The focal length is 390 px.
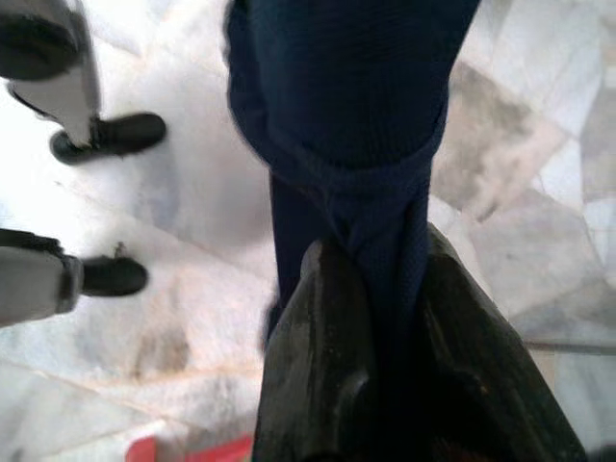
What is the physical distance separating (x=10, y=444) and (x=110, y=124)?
58.2 centimetres

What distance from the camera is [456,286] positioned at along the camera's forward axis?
0.064 metres

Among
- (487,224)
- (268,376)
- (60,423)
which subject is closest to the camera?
(268,376)

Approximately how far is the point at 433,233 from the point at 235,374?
76.9 centimetres

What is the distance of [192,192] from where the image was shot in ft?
2.411

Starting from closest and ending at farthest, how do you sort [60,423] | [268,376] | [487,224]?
[268,376] → [60,423] → [487,224]

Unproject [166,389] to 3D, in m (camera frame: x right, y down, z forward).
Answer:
(-0.272, 0.311, 0.732)

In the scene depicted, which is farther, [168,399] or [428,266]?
[168,399]

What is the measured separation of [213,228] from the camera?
2.447ft

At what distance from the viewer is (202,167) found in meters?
0.739

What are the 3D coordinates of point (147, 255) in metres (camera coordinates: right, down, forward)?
(-0.300, 0.056, 0.717)

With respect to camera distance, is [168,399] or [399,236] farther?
[168,399]

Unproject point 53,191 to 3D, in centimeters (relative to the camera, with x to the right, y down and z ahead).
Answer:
(-45.0, -5.9, 67.8)

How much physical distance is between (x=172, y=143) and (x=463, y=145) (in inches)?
24.80

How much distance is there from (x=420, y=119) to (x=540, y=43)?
110.6 centimetres

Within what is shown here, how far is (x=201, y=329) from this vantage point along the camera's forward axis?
0.747 meters

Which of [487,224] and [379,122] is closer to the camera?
[379,122]

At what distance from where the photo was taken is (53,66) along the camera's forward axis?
1.078ft

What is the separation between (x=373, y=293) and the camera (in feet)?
0.219

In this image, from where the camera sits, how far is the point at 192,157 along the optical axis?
2.411 feet

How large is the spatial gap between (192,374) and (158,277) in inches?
7.87

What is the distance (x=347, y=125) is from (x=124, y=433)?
842 mm

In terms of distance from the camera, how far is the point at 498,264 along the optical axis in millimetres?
910
